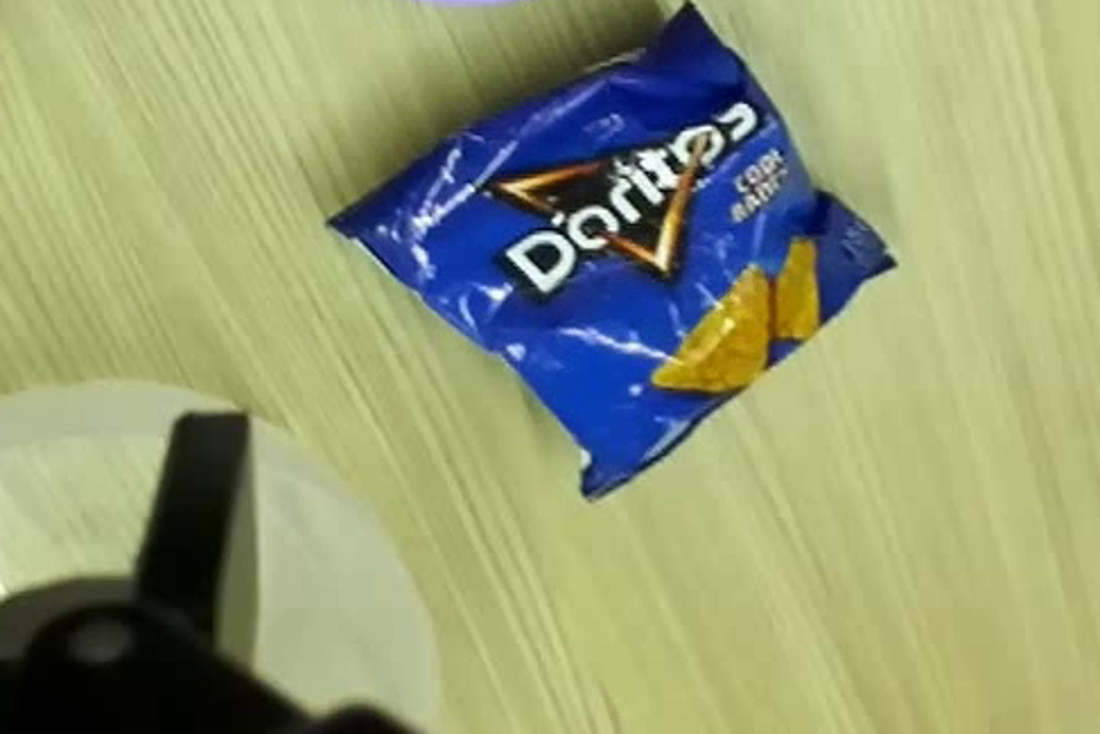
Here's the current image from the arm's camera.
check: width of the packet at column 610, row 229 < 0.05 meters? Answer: No.
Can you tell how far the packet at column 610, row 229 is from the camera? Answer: I'd estimate 0.48 meters.
